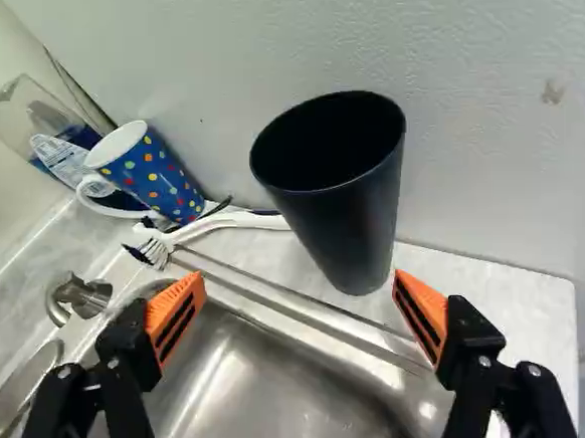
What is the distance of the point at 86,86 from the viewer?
0.320m

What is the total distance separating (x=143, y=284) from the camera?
34.4 centimetres

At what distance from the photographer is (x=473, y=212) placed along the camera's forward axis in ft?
0.615

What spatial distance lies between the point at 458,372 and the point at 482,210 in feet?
0.427

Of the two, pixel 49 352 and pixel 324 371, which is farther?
pixel 49 352

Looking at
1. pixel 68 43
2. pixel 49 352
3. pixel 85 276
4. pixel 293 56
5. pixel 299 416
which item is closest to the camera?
pixel 293 56

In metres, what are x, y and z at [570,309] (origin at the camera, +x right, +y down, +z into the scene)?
(0.220, 0.072, 0.177)

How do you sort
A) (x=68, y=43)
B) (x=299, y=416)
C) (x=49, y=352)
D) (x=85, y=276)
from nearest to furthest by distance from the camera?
1. (x=299, y=416)
2. (x=68, y=43)
3. (x=49, y=352)
4. (x=85, y=276)

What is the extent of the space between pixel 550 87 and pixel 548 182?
0.062 meters

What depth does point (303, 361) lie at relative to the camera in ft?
0.736

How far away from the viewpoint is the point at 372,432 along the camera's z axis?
185 millimetres

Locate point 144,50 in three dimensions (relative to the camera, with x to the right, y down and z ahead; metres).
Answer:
(-0.136, -0.154, 0.222)

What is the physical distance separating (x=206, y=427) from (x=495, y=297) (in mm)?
286

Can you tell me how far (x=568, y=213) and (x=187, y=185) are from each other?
16.08 inches

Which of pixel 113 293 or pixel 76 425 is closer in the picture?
pixel 76 425

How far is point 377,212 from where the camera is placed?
0.454 ft

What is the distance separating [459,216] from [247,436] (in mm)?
265

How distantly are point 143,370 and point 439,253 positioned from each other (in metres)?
0.254

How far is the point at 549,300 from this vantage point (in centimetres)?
18.5

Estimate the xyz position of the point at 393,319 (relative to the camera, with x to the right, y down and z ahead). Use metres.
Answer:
(0.093, 0.093, 0.216)

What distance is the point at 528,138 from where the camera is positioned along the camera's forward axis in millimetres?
132

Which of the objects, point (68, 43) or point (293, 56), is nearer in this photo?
point (293, 56)

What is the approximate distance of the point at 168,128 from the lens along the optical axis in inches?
12.16
